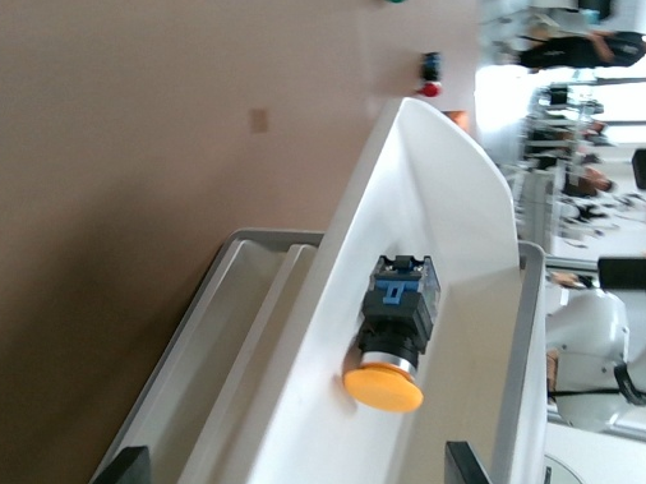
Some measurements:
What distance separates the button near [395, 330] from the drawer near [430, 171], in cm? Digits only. 11.6
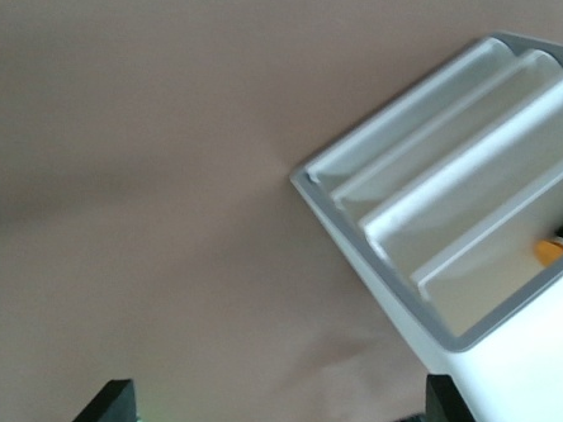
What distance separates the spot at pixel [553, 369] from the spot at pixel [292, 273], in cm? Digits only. 32.7
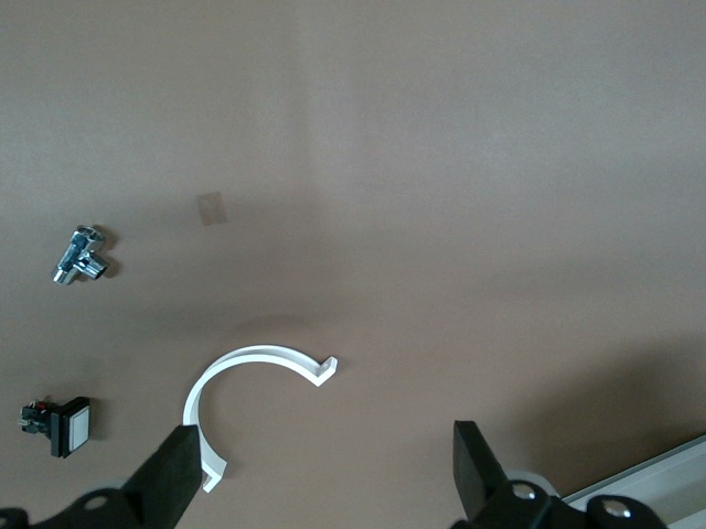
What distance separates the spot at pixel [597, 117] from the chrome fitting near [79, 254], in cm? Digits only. 49.8
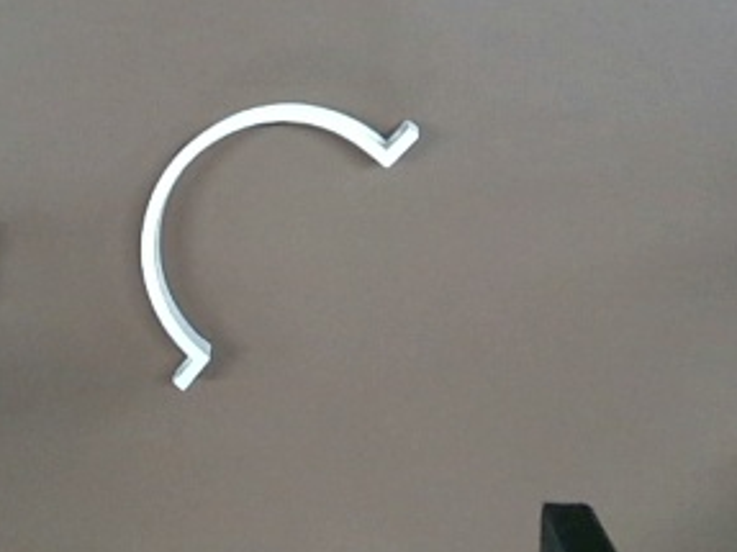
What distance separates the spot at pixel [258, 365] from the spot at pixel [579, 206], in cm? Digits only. 20.7
